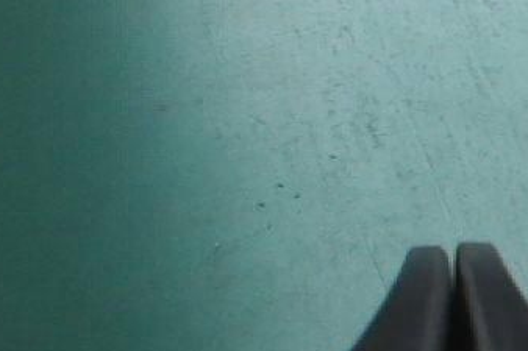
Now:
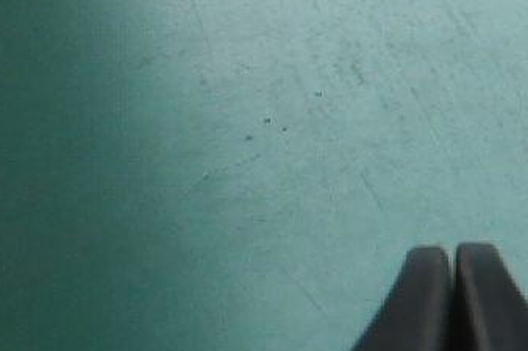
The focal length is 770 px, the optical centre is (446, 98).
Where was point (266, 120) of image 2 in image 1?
[279, 185]
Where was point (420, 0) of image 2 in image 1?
[441, 49]
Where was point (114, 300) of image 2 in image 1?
out of view
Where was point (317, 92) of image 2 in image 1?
[332, 154]
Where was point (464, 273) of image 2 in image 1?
on the gripper
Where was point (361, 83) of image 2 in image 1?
[376, 146]
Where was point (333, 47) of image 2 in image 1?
[350, 101]
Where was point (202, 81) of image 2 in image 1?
[217, 136]
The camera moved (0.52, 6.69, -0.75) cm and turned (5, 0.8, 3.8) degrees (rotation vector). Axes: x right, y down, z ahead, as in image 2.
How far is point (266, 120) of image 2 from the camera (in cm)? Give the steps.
In image 1: (279, 185)
Lens distortion: small
Without the rotation = (279, 185) rotated by (-5, -0.8, -3.8) degrees = (274, 266)
Shift in y = 266 - 120 = 146 px
Pixels from centre = 266 - 98 = 168 px
Depth = (focal length × move down - pixels from centre × move ahead) / shift = (770 × 6.69 - 168 × (-0.75)) / 146 = (5151.3 - (-126)) / 146 = 5277.3 / 146 = 36.1 cm
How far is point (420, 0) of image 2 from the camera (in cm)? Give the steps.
In image 1: (441, 49)
Lens distortion: small
Without the rotation = (441, 49) rotated by (-5, -0.8, -3.8) degrees = (429, 117)
Shift in y = 117 - 0 = 117 px
Pixels from centre = 117 - 98 = 19 px
Depth = (focal length × move down - pixels from centre × move ahead) / shift = (770 × 6.69 - 19 × (-0.75)) / 117 = (5151.3 - (-14.25)) / 117 = 5165.55 / 117 = 44.1 cm
